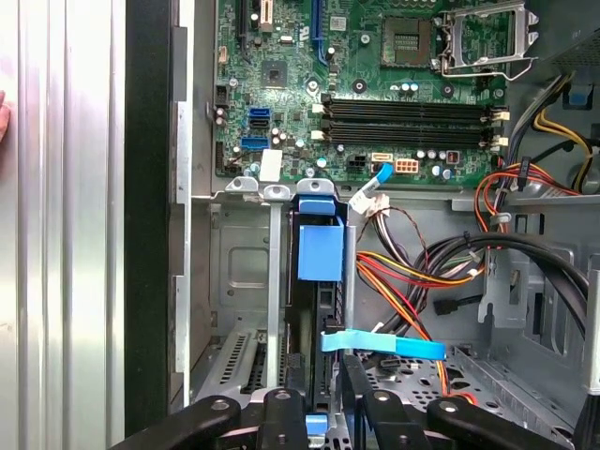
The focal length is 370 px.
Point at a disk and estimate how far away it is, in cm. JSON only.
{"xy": [319, 251], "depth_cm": 17.8}
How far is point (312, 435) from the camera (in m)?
0.180
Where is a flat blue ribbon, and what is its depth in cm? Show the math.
Position in the image: (384, 344)
Edges: (320, 339), (446, 349)
Size in pixels = √((446 − 320)² + (349 − 339)²) = 126 px
Actual size ≈ 6.2 cm
Depth = focal length × actual size ÷ size in pixels = 370 × 6.2 ÷ 126 = 18.2 cm
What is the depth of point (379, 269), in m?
0.269
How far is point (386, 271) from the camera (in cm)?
26.6
